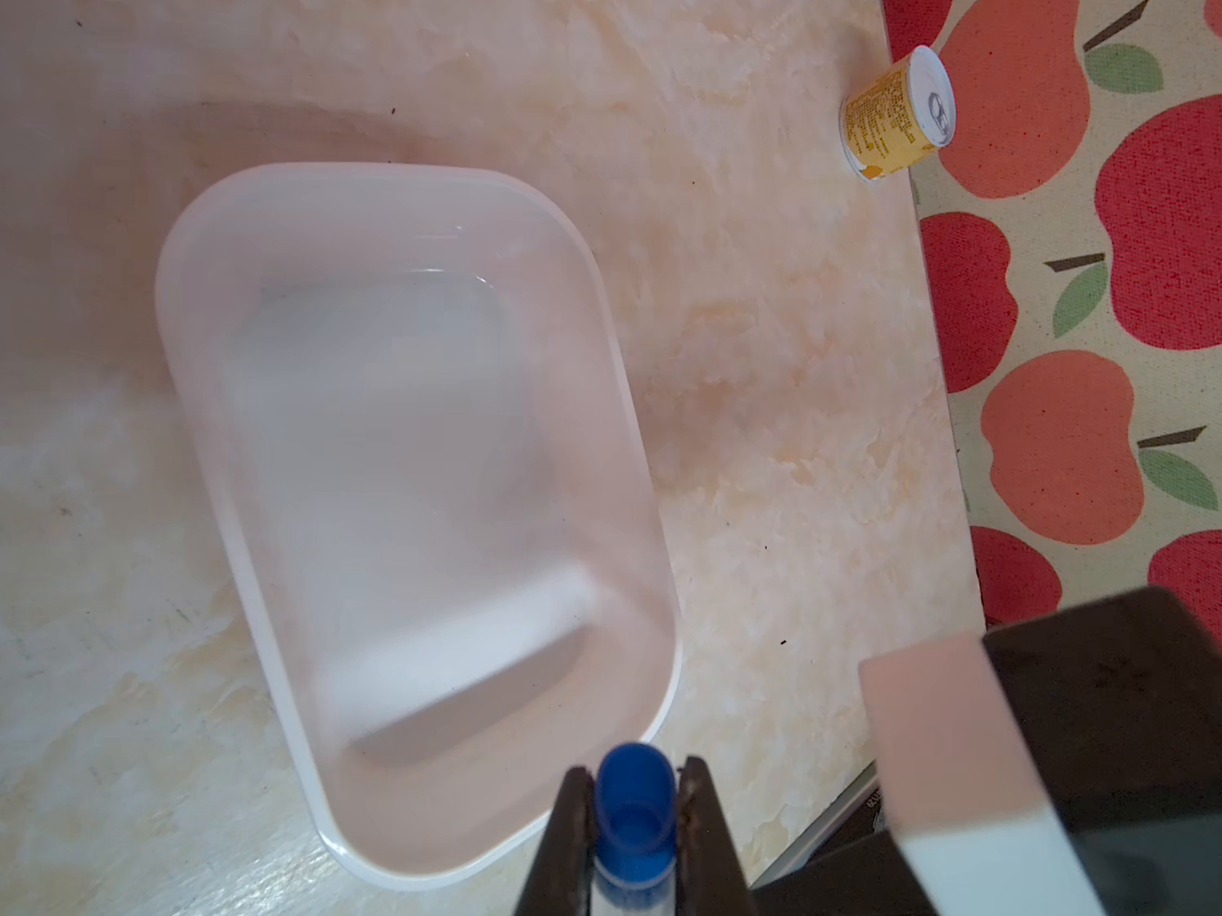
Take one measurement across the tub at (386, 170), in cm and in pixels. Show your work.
True size ~ 16.1 cm
Edges: (229, 562), (640, 437)
Size in pixels = sqrt((640 - 229)**2 + (562 - 437)**2) = 430 px
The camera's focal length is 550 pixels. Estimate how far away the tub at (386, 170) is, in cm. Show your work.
Depth = focal length * true size / size in pixels = 550 * 16.1 / 430 = 20.6 cm
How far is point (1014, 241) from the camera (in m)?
0.56
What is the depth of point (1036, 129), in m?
0.53
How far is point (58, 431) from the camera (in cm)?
19.5
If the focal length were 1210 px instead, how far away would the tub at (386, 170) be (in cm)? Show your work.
Depth = focal length * true size / size in pixels = 1210 * 16.1 / 430 = 45.3 cm
